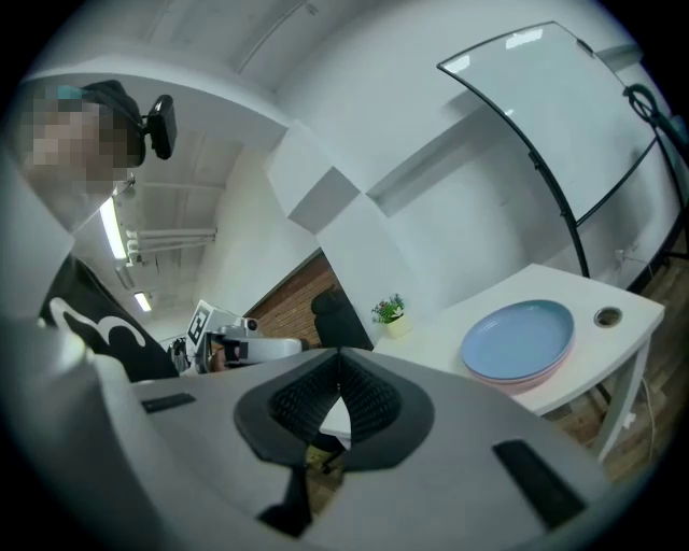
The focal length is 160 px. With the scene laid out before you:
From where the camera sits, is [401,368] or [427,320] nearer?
[401,368]

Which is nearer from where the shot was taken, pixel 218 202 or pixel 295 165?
pixel 295 165

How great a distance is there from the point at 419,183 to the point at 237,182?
1.98 metres

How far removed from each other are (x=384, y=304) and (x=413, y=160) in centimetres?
78.4

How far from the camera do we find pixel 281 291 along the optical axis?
1633 millimetres

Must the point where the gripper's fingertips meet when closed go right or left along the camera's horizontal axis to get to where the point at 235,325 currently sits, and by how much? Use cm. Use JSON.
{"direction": "left", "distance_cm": 15.0}

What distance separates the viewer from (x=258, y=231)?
148.5 centimetres

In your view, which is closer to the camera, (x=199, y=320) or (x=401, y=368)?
(x=401, y=368)

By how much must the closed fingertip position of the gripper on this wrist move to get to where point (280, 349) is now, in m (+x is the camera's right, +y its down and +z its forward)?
(-0.058, 0.027, 0.048)

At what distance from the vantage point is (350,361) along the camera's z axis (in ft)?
0.30

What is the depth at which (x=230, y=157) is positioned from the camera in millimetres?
1547

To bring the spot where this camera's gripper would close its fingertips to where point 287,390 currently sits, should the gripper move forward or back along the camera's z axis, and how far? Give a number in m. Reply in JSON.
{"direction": "back", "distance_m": 0.046}

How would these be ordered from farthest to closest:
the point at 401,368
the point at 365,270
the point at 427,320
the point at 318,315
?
the point at 318,315 > the point at 365,270 > the point at 427,320 > the point at 401,368

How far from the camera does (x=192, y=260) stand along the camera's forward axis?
8.506ft

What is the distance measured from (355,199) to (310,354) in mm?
889

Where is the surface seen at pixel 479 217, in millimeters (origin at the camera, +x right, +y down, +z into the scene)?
(730, -290, 694)

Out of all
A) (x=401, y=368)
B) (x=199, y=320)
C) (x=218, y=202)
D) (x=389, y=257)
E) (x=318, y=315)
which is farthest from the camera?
(x=218, y=202)

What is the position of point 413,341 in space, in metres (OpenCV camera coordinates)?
(0.283, 0.276, 0.587)

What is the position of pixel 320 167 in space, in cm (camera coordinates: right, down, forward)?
(-11.7, -54.8, 76.0)

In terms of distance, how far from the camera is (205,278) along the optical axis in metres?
2.72

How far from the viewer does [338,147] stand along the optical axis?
880 mm

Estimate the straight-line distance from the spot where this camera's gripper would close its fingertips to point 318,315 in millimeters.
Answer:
1208

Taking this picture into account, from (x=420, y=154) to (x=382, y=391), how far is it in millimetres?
1019

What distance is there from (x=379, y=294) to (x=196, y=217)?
9.402 ft

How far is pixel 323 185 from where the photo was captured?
0.80 metres

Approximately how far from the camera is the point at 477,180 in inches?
26.02

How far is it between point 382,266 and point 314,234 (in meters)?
0.49
